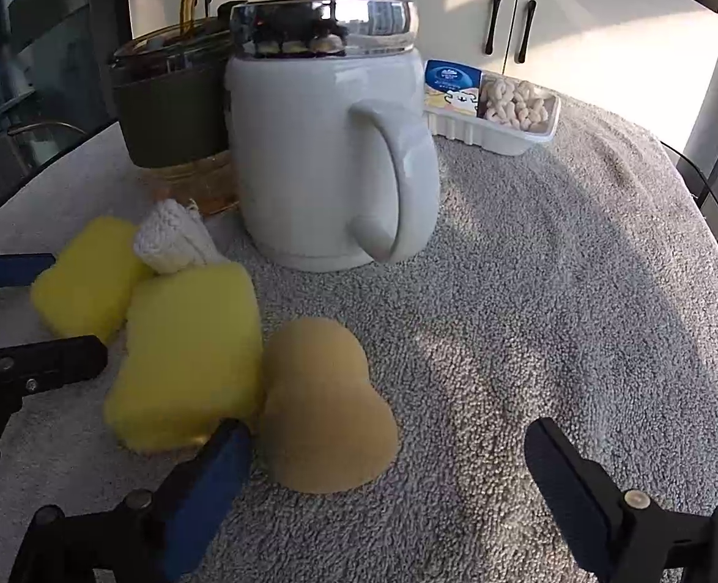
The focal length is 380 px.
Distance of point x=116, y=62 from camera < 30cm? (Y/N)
Y
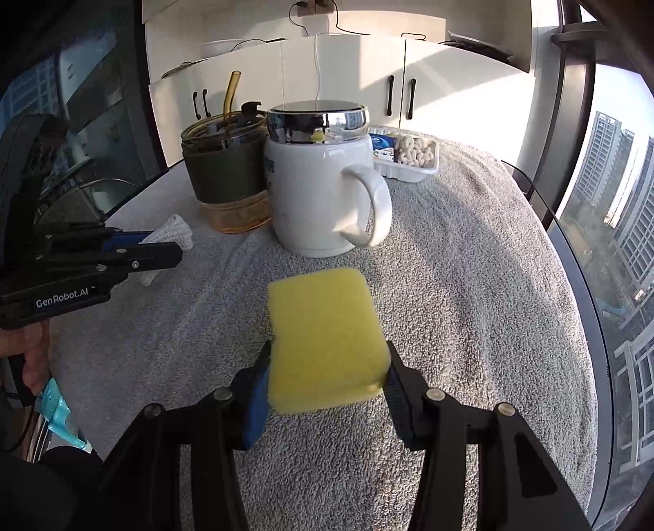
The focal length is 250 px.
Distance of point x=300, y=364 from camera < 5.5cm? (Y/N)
N
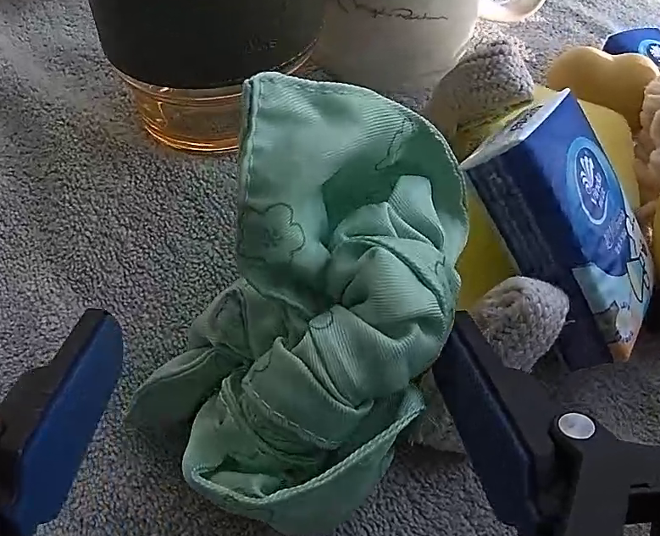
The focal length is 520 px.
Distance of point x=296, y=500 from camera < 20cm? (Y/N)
Y
